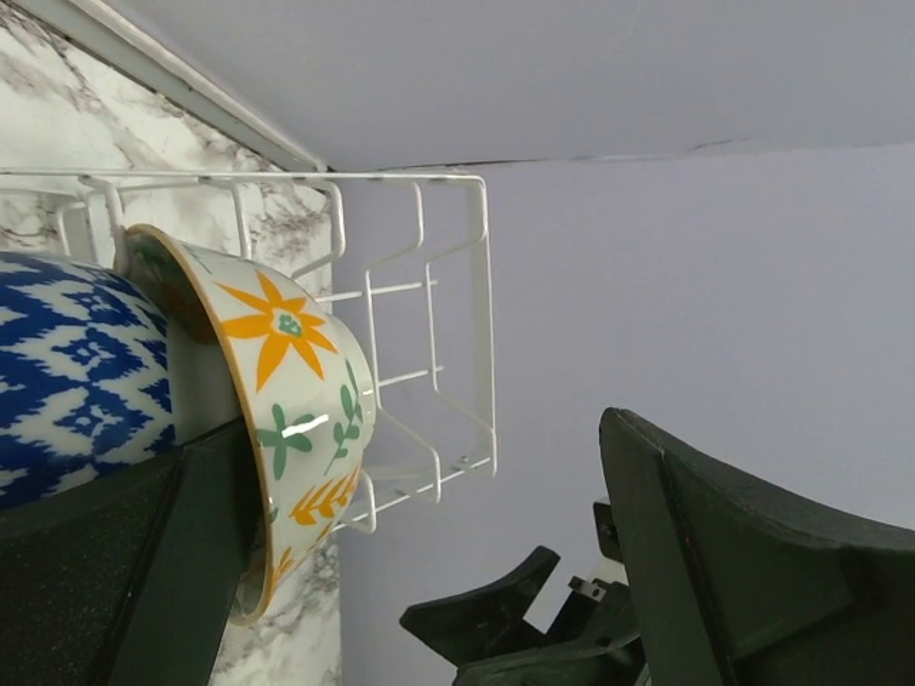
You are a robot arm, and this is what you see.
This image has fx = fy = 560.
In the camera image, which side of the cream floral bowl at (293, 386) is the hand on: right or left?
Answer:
right
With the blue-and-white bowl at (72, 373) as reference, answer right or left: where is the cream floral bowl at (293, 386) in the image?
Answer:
right
